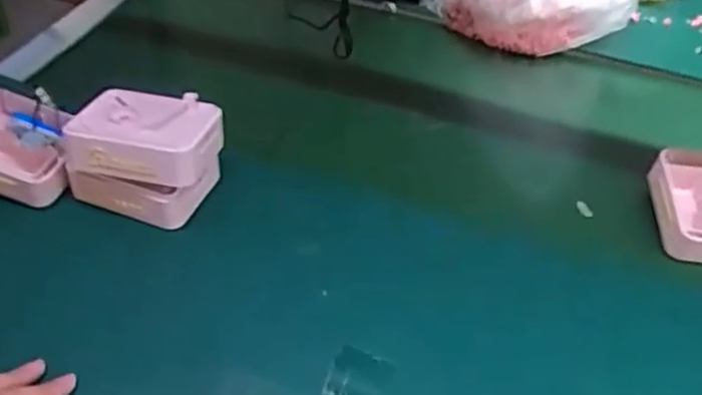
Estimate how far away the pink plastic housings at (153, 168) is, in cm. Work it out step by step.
Endpoints: (64, 144), (224, 144)
Real span: about 15.9 cm
Span in the image = 224 - 64 = 160 px
Focal length: about 670 px
Distance from the camera = focal length * real span / span in the image = 670 * 15.9 / 160 = 66.6 cm
